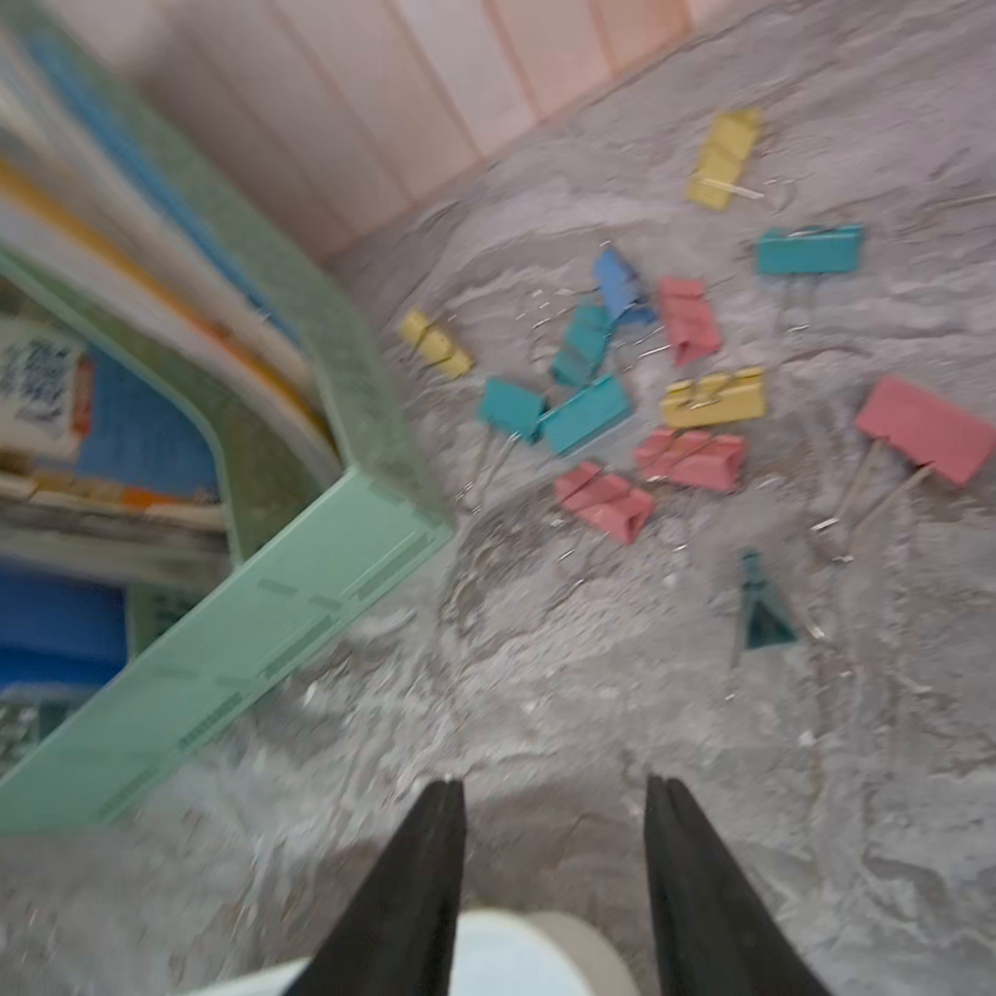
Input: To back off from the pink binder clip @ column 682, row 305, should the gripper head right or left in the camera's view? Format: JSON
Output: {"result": "left"}
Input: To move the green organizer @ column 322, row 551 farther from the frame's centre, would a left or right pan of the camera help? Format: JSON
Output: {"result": "right"}
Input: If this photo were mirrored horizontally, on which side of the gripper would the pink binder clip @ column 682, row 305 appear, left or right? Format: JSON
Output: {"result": "left"}
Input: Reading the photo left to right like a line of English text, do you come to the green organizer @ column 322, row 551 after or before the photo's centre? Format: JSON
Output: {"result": "before"}
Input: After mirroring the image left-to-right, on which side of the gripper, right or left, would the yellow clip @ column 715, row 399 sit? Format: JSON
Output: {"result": "left"}
